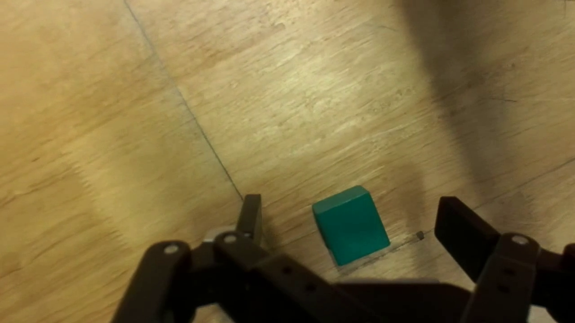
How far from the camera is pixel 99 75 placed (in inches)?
7.53

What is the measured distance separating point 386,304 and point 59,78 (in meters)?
0.209

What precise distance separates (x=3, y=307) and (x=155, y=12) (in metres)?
0.205

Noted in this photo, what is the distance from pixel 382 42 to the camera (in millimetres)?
193

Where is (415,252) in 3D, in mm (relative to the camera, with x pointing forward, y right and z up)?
(210, 80, -57)

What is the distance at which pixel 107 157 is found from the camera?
7.75 inches

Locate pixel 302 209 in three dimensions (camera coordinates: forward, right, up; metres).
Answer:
(0.204, 0.008, -0.028)

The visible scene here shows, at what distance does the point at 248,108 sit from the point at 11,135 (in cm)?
14.0

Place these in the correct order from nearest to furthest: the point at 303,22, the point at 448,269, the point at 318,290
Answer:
the point at 318,290 < the point at 303,22 < the point at 448,269

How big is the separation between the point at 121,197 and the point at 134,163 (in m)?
0.023

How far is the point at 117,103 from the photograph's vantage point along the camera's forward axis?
0.193 m

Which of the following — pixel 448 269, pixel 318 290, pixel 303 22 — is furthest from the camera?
pixel 448 269

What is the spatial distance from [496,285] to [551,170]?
0.164 metres

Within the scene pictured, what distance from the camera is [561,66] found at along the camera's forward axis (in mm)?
198

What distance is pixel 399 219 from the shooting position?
0.678 feet

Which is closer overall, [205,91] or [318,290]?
[318,290]

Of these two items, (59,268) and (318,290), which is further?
(59,268)

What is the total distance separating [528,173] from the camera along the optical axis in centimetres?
20.5

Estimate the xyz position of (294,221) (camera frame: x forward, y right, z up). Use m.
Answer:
(0.205, 0.003, -0.036)

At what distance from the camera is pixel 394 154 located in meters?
0.201

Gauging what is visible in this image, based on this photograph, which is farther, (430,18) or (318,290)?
(430,18)

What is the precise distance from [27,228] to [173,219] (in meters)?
0.088

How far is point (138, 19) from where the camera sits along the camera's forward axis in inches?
7.40
